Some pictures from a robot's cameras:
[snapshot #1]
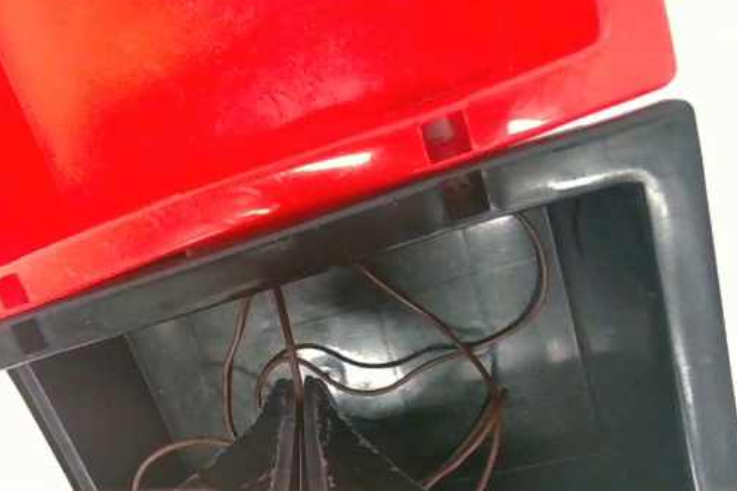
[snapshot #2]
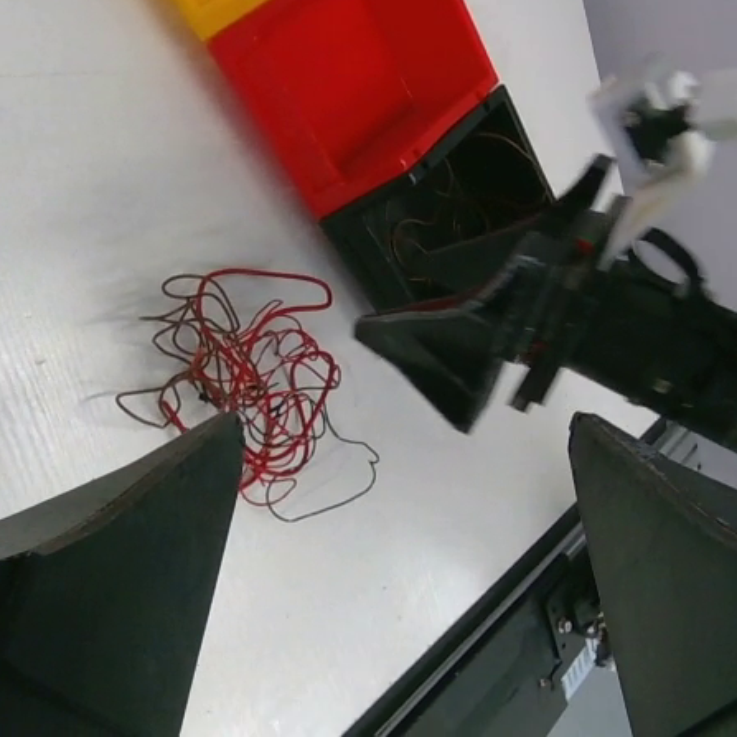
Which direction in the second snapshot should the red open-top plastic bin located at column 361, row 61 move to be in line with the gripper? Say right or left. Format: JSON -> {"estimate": "right"}
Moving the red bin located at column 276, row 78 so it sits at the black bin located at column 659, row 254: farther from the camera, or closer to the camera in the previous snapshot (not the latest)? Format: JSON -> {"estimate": "closer"}
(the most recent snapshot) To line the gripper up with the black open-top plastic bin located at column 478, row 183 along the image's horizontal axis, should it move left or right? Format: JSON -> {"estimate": "right"}
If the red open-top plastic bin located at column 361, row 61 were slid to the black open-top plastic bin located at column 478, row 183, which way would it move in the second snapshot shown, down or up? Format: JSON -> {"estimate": "down"}
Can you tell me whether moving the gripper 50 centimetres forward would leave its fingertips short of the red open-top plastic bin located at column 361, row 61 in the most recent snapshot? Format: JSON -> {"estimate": false}
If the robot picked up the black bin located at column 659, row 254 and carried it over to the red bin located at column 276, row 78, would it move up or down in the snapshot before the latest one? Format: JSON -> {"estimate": "up"}
